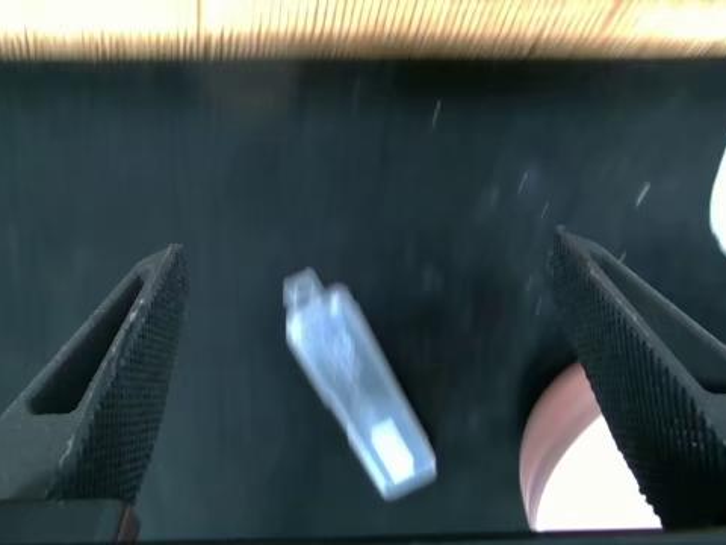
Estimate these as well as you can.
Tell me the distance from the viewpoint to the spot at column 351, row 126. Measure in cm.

22 cm

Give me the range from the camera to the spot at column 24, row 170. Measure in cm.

21 cm

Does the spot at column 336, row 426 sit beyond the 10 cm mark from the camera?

yes

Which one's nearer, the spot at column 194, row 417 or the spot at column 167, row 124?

the spot at column 167, row 124

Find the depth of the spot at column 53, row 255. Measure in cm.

22 cm

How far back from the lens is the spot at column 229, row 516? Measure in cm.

29 cm

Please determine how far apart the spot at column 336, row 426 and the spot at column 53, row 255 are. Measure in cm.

17 cm

